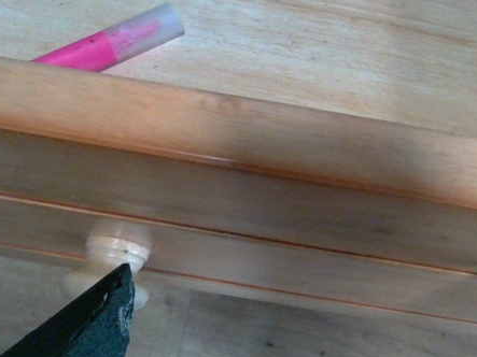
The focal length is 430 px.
Operator: Work out how the tool tip must move in its own frame to touch the pink marker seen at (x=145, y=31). Give it in meters. A rough figure will do.
Robot: 0.06 m left, 0.03 m up and 0.12 m forward
